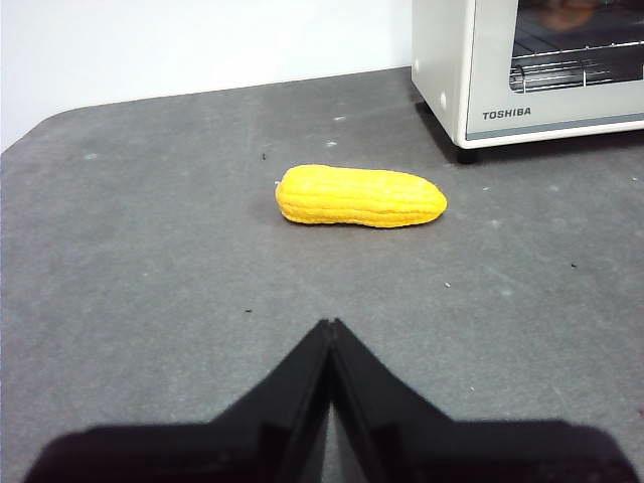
Please check if the fingers are aligned to the yellow corn cob @ (314,193) within 1.2cm. Answer in JSON. -> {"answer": false}
Please estimate how far the yellow corn cob @ (314,193) lies ahead of the gripper tips along its pointing axis. Give it in cm. Answer in JSON. -> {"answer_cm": 24.3}
